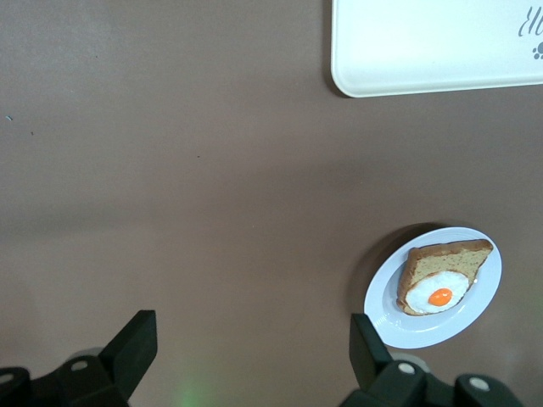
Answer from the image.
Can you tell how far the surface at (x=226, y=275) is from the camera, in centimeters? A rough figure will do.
45 cm.

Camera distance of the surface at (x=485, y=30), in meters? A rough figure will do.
0.37 m.

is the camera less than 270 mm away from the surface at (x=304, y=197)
No.

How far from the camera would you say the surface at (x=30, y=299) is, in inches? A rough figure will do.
16 in.

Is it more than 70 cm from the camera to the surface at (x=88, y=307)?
No.

